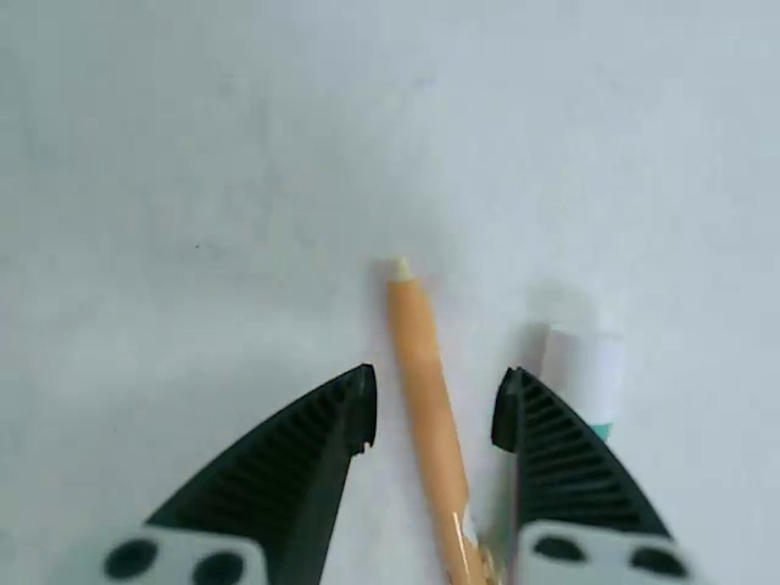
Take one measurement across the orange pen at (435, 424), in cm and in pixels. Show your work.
Physical size ≈ 1.3 cm
Edges: (410, 431), (454, 420)
Size in the image = √((454 - 410)² + (431 - 420)²) = 45 px
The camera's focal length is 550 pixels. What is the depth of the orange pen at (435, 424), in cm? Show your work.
Depth = focal length · physical size / size in the image = 550 · 1.3 / 45 = 15.9 cm
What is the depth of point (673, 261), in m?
0.17
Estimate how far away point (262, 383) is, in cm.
15.4
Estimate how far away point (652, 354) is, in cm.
17.3
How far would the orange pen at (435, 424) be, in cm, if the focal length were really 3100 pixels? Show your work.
Depth = focal length · physical size / size in the image = 3100 · 1.3 / 45 = 89.6 cm
